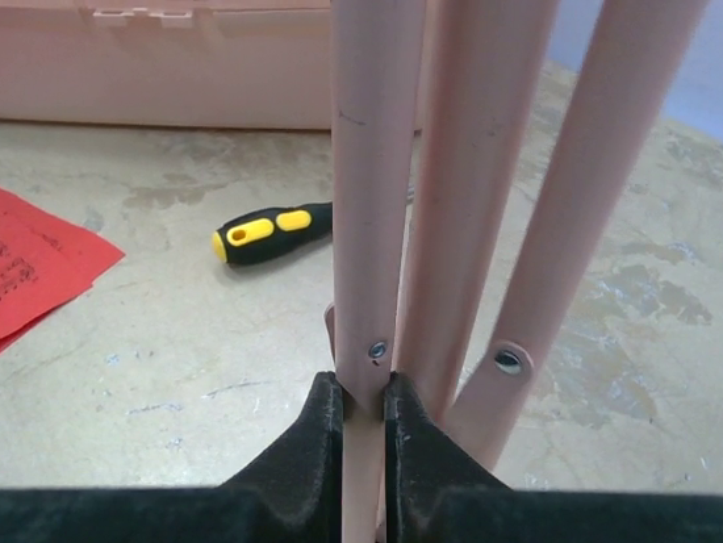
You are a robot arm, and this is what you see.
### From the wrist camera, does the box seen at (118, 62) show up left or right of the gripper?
left

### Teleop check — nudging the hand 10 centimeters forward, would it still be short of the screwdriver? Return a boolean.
True

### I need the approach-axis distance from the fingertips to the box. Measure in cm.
32.7

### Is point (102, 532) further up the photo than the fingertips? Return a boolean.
False

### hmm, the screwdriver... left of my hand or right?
left

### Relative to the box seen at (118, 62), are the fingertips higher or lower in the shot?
Lower

